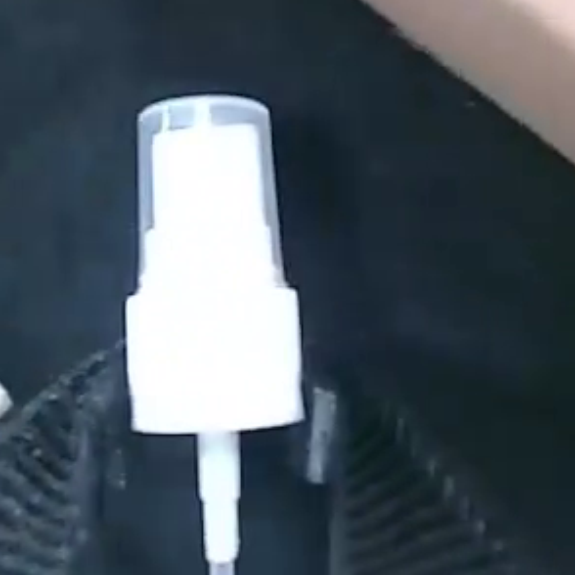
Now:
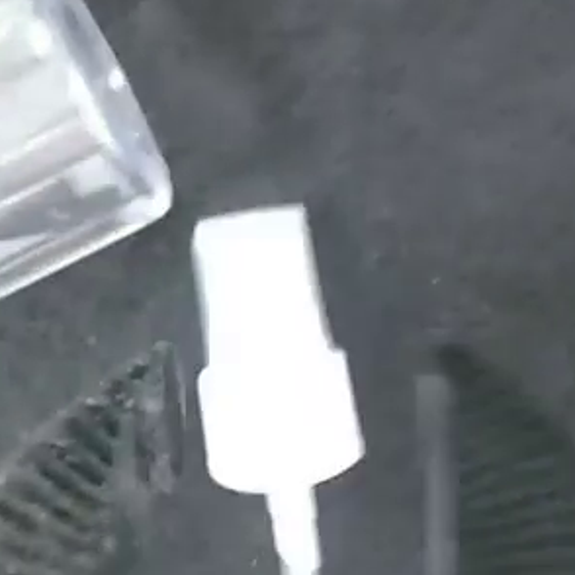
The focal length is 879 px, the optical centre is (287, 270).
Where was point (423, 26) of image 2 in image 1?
out of view
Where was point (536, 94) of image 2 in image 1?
out of view
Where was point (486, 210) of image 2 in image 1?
out of view
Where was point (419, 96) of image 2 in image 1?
out of view
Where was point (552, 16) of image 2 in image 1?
out of view
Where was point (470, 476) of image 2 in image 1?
on the gripper
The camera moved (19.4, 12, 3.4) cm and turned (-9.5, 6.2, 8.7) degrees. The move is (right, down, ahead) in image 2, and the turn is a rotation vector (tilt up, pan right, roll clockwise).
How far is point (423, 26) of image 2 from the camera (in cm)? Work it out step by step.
Match in image 1: out of view, so can't triangulate
Depth by eye ≈ 14.3 cm
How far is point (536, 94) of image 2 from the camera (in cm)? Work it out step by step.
Match in image 1: out of view, so can't triangulate
Depth by eye ≈ 14.7 cm
